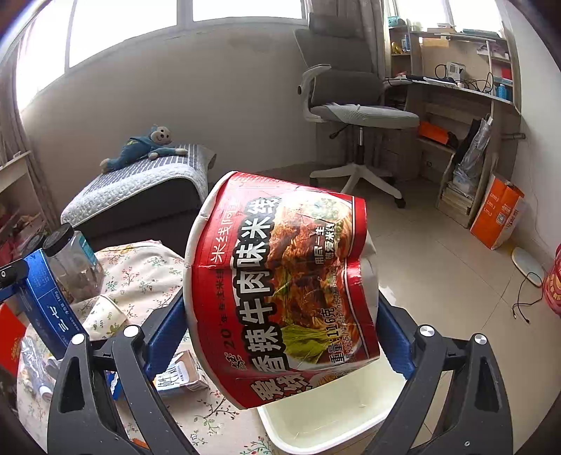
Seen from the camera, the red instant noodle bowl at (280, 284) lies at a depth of 3.2 in.
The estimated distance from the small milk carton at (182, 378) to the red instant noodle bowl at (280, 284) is 9.0 in.
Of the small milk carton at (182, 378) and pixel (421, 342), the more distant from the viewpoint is the small milk carton at (182, 378).
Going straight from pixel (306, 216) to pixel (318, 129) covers 51.7 in.
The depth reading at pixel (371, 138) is 49.0 in.
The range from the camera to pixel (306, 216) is 3.6 in.
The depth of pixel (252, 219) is 3.7 in.
